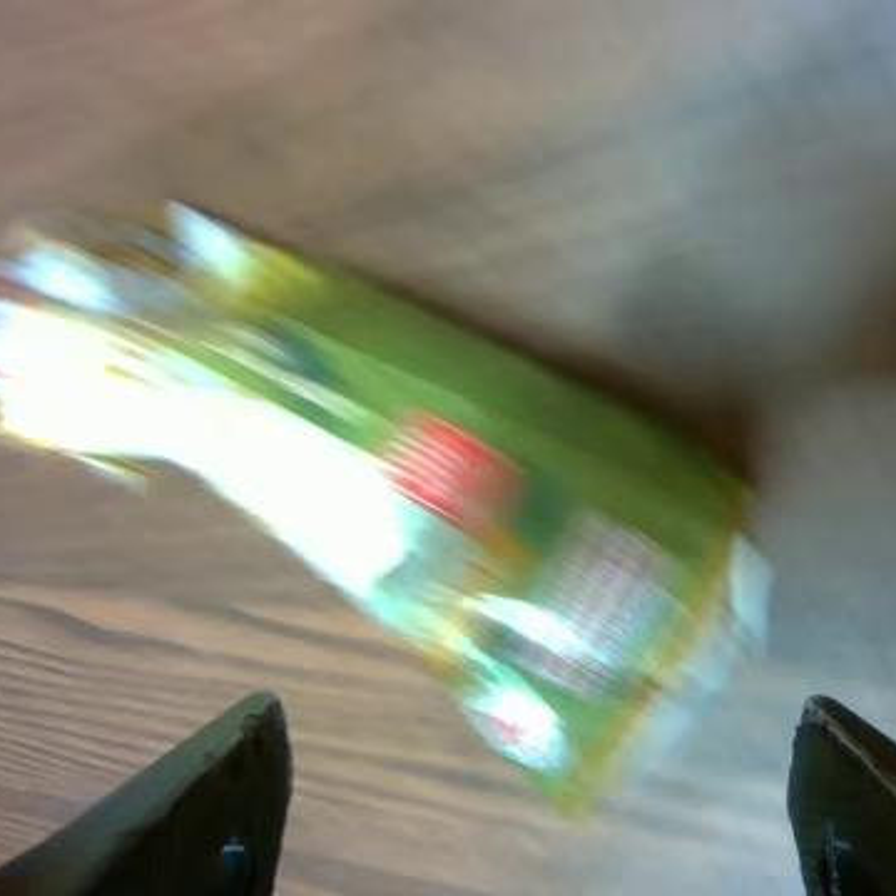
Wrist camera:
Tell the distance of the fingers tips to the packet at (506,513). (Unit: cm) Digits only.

5.2

